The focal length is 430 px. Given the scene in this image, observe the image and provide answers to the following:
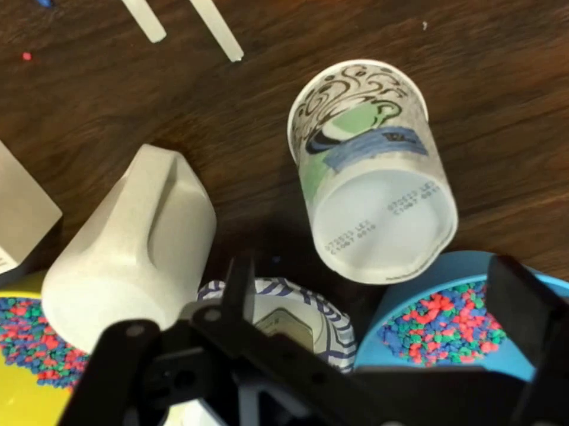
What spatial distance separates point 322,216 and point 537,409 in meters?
0.116

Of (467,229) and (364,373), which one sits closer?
(364,373)

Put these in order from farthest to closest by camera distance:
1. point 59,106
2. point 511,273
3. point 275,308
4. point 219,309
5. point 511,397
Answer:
1. point 275,308
2. point 59,106
3. point 511,273
4. point 219,309
5. point 511,397

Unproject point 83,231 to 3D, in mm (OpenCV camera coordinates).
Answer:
(-114, 10, 250)

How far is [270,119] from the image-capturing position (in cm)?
27.8

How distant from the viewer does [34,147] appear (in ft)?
0.980

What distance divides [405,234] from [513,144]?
0.146 metres

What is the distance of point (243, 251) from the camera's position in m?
0.337

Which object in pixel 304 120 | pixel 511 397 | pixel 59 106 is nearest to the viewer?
pixel 511 397

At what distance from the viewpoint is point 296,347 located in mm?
95

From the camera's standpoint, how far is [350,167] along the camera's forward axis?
0.580 ft

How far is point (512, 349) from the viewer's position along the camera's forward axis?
1.174 feet

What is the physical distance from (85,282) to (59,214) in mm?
126

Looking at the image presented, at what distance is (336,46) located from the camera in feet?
0.826

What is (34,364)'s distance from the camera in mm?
386

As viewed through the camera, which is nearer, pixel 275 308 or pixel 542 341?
pixel 542 341

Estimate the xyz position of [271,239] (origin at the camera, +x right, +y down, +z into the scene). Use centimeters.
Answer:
(-1.0, 2.0, 32.9)

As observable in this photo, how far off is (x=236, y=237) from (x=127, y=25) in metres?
0.158

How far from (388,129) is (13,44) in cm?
22.9

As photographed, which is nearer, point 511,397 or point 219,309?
point 511,397

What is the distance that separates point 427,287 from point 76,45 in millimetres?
258

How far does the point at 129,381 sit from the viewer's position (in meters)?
0.091

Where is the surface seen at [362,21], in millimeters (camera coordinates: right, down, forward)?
(44, -108, 243)
